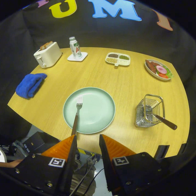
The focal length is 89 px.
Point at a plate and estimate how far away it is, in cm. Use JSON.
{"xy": [100, 108], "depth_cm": 34.5}
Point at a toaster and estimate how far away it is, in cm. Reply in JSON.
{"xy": [47, 54], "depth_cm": 48.6}
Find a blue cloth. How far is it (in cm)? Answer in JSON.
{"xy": [30, 85], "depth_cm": 41.9}
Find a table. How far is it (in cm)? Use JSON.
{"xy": [127, 81], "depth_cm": 40.0}
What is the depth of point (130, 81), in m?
0.40
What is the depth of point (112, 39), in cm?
52.7
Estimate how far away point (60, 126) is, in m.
0.34
